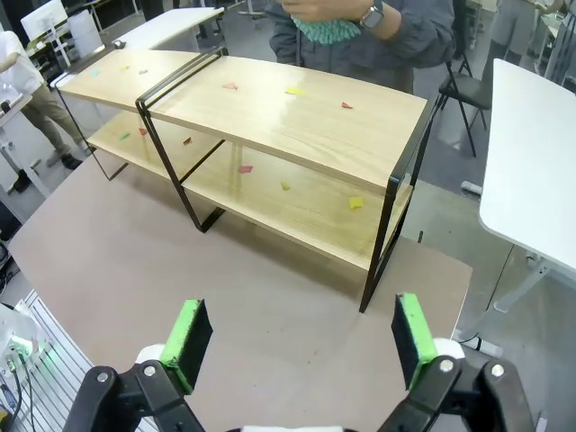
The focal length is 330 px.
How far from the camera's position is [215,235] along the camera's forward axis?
733mm

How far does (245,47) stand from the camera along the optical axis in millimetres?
3015

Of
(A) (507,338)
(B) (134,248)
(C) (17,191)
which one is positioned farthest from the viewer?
(C) (17,191)

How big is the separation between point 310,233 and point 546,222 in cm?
66.2

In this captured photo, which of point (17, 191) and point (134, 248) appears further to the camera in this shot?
point (17, 191)

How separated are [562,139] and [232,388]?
1.310 metres

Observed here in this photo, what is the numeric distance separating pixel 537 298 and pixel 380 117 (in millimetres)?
1526

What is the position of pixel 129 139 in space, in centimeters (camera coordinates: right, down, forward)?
(-40.1, -20.9, 73.4)

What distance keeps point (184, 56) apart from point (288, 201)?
0.371 meters

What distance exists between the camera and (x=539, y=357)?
1.095m

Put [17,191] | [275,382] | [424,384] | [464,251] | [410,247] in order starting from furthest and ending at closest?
[17,191] → [464,251] → [410,247] → [275,382] → [424,384]

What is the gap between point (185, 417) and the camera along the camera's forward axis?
0.249 feet

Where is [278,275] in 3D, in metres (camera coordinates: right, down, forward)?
(-0.020, 0.110, 0.658)

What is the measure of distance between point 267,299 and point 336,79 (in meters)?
0.424

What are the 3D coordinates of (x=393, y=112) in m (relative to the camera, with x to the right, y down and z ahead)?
(0.144, -0.149, 0.410)

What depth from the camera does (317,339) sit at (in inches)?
22.51

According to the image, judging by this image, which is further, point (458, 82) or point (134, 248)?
point (458, 82)

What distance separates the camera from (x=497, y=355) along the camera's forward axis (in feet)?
3.734

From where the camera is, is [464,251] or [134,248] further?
[464,251]

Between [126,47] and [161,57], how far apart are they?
1.221 metres

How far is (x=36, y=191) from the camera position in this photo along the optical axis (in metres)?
2.169

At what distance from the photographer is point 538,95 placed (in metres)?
1.026

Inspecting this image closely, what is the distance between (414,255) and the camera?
65.6 cm
